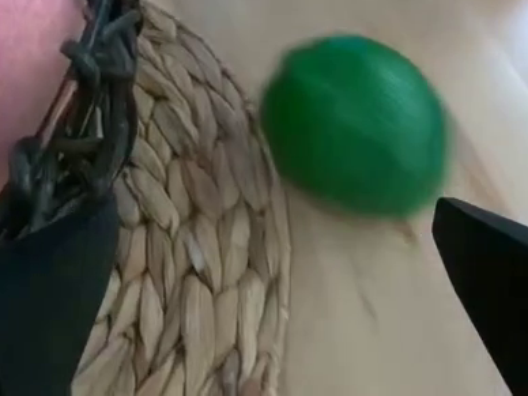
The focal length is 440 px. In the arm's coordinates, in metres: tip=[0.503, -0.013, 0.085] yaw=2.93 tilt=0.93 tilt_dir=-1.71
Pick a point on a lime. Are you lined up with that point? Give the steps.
Lime: at (351, 110)
Spot straight below the gripper: (293, 307)
Error right in the picture ~ 0.027 m
Error up in the picture ~ 0.062 m
Picture right, in the arm's axes = (cos(yaw), sin(yaw)) = (cos(2.93), sin(2.93)) = (-0.978, 0.210)
Picture up, in the arm's axes = (-sin(yaw), cos(yaw)) = (-0.210, -0.978)
Move = error right * picture right + error up * picture up = 0.027 * (-0.978, 0.210) + 0.062 * (-0.210, -0.978) = (-0.039, -0.055) m
Target = tip + move = (0.503, -0.013) + (-0.039, -0.055) = (0.464, -0.068) m
Distance to move = sqrt((-0.039)**2 + (-0.055)**2) = 0.067 m
Lined up (within 0.02 m)? 0.067 >= 0.02, so no
